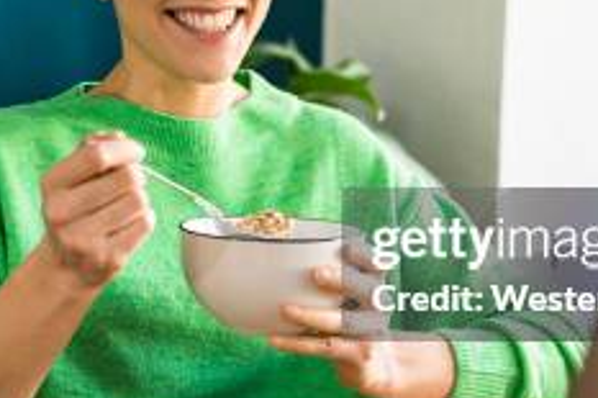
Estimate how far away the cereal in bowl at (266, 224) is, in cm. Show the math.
Opposite edges: (233, 223), (293, 223)
Actual span ≈ 4.6 cm
Span in the image = 293 - 233 = 60 px
Focal length ≈ 1400 px
Depth = focal length * actual span / span in the image = 1400 * 4.6 / 60 = 107.3 cm
